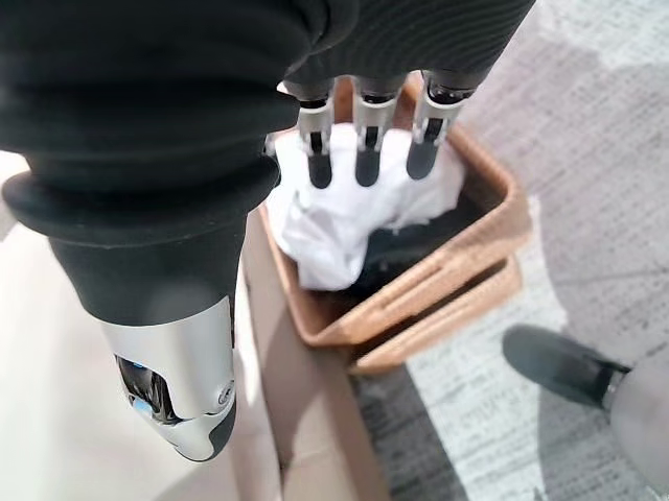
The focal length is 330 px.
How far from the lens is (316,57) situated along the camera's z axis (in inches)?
3.54

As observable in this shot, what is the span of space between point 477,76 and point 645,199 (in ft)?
1.855

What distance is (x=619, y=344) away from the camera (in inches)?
17.56

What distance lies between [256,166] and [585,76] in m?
0.760

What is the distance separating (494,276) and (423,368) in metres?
0.201

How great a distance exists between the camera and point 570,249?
1.673 ft

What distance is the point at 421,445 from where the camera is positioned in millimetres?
516

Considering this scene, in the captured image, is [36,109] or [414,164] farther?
[414,164]

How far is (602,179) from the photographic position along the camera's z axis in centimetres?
51.8

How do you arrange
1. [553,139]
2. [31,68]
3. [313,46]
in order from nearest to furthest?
1. [31,68]
2. [313,46]
3. [553,139]

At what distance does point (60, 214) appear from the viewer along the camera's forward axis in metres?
0.048

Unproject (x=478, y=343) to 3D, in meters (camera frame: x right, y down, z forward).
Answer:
(0.248, 0.123, 0.525)

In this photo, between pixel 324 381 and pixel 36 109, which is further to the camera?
pixel 324 381

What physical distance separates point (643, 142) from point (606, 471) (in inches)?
18.76

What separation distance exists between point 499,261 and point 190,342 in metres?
0.457

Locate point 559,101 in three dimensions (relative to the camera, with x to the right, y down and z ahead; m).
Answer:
(0.419, -0.290, 0.585)

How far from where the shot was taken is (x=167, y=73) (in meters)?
0.045

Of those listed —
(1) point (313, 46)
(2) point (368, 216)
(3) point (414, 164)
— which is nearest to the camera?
(1) point (313, 46)

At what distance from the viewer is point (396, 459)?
1.717ft

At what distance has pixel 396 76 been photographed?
0.367 ft

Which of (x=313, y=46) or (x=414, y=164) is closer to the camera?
(x=313, y=46)

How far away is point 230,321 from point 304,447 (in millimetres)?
335

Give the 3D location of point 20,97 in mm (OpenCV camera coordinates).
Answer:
(-37, -21, 40)
